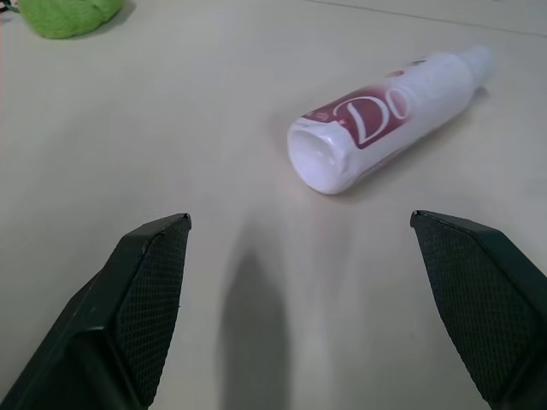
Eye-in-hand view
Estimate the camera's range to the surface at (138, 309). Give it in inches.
2.5

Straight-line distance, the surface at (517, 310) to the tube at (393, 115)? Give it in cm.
10.0

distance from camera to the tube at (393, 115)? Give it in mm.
142

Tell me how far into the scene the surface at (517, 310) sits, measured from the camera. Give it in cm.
6.1

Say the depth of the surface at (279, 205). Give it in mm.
145

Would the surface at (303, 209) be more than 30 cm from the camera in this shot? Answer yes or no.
no

